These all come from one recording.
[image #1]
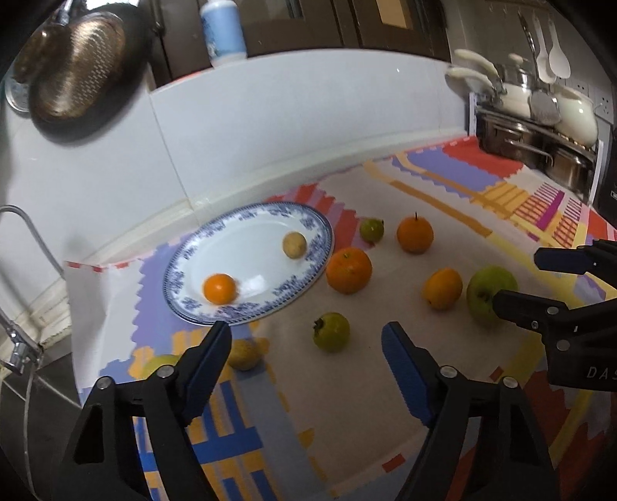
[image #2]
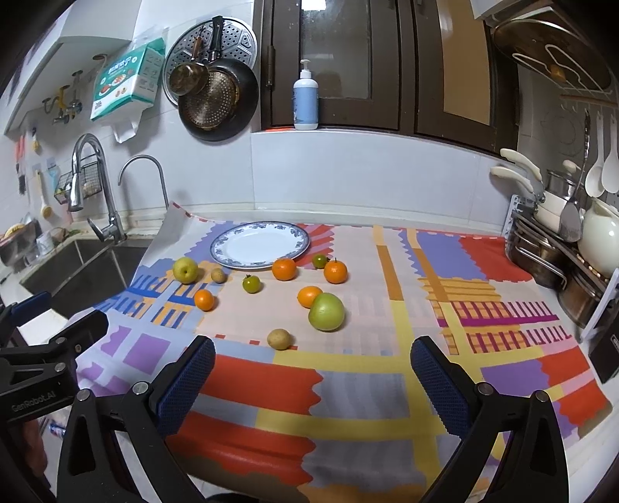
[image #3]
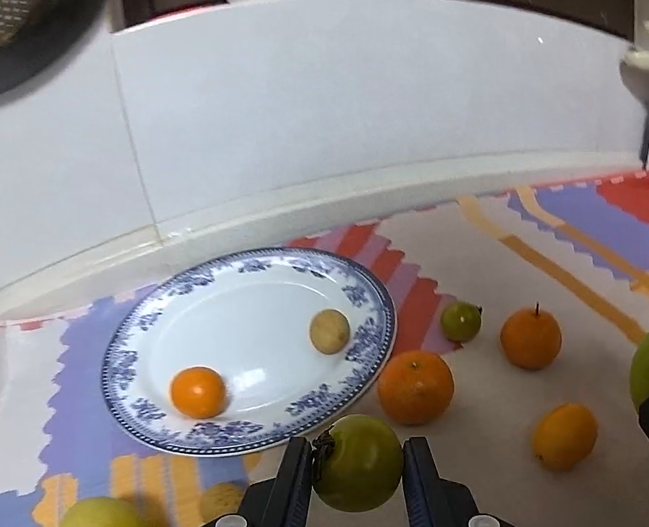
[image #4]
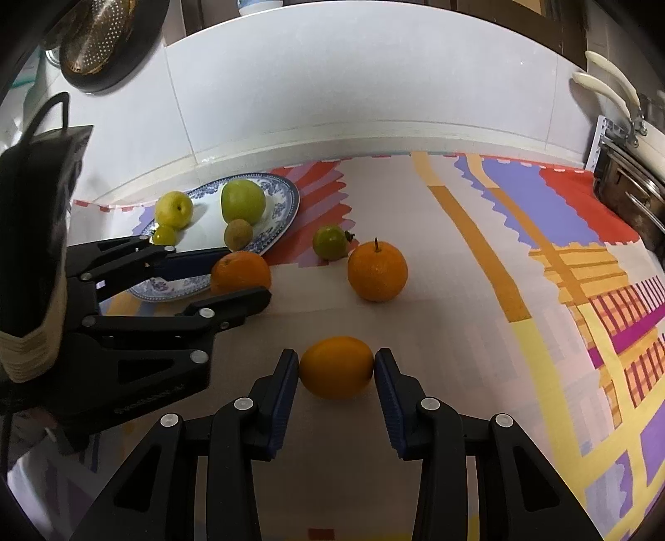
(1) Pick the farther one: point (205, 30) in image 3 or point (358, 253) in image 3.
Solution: Point (358, 253) in image 3 is farther.
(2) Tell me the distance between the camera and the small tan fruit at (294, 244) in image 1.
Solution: It's roughly 24.7 cm from the lens.
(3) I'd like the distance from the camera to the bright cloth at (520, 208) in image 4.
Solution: Estimated at 23.7 cm.
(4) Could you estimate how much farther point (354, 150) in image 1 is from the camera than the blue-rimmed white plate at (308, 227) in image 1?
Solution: By about 10.5 cm.
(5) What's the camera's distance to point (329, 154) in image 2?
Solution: 50.8 cm, roughly.
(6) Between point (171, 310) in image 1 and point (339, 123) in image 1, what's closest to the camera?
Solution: Point (171, 310) in image 1 is closer to the camera.
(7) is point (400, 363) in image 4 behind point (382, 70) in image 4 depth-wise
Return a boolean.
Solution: False
